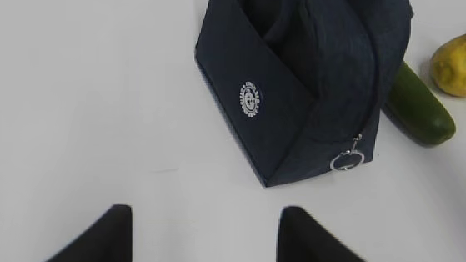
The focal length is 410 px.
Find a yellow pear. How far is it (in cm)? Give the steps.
Location: (448, 62)
Edges: (448, 42), (448, 93)
Apparent size = 93 - 42 = 51 px
Actual size ≈ 5.7 cm
Depth = focal length × actual size / apparent size = 410 × 5.7 / 51 = 45.8 cm
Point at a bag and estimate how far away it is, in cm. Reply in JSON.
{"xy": [305, 34], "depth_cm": 28.7}
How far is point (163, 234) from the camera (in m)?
0.372
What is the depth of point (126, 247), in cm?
11.1
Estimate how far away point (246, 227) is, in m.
0.375
